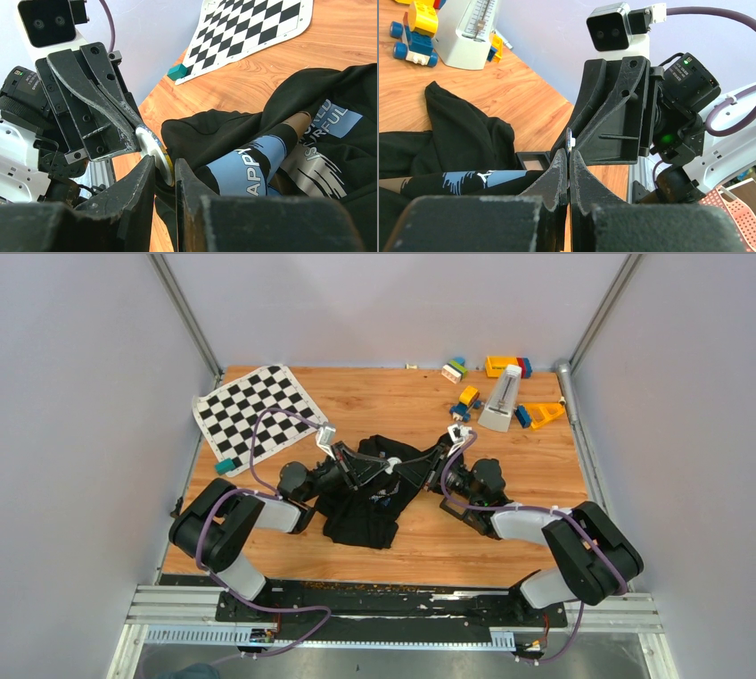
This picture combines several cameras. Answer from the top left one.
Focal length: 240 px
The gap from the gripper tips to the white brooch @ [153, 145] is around 0.5 inches.
